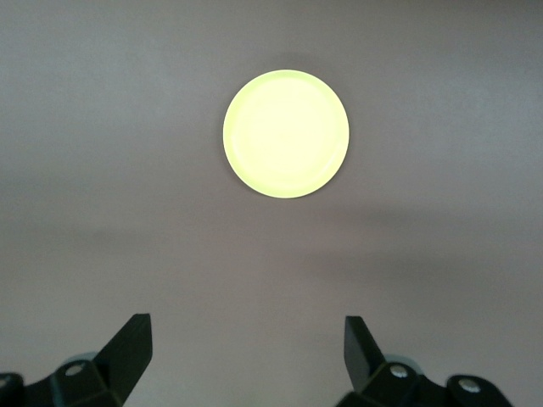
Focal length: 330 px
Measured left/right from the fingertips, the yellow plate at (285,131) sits 1.3 in right.
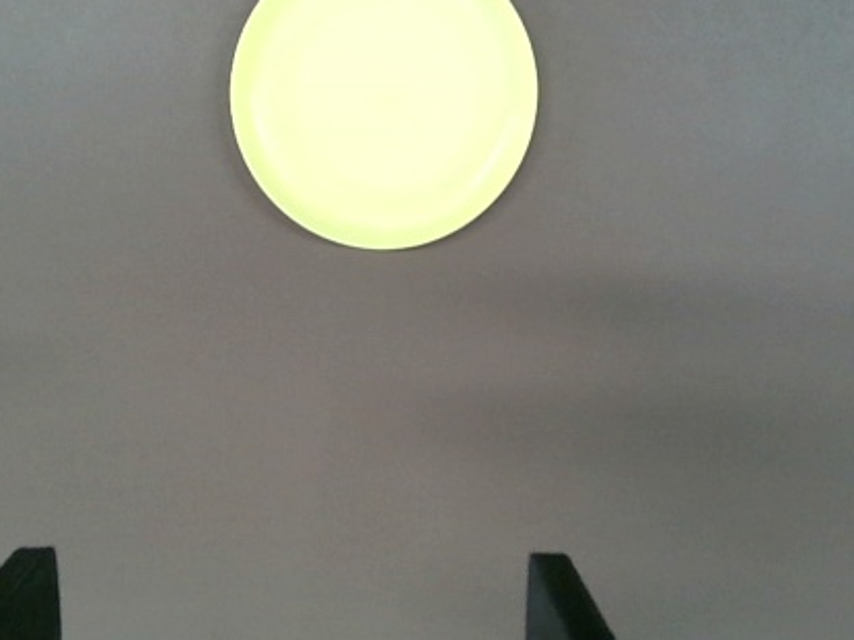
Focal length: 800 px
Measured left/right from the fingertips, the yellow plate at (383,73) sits 1.2 in right.
